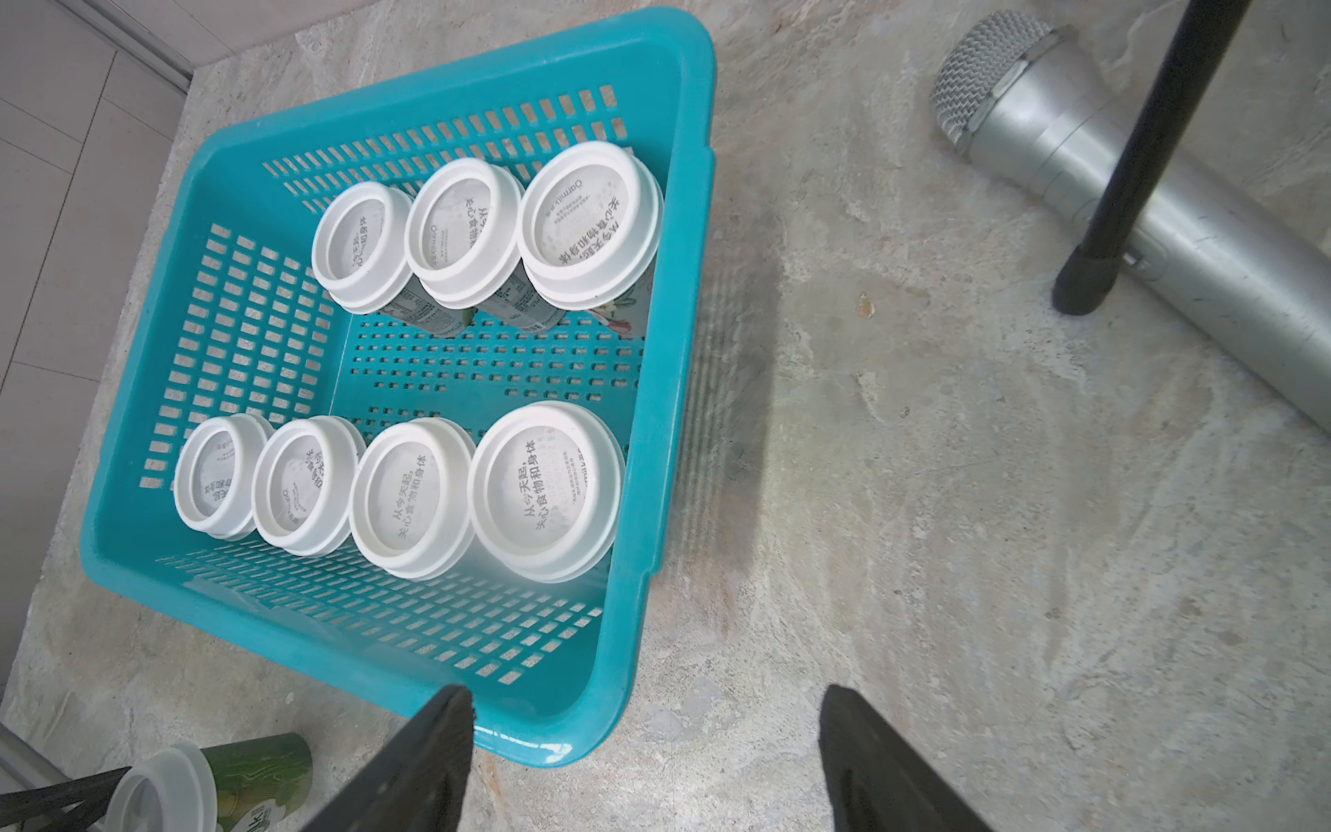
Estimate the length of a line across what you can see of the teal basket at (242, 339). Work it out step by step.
Real size ≈ 26.7 cm
Edges: (339, 687), (486, 54)
Size in the image = √((486 − 339)² + (687 − 54)²) = 650 px
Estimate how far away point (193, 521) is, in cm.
27.5
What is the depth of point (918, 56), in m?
0.252
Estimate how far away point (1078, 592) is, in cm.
18.9
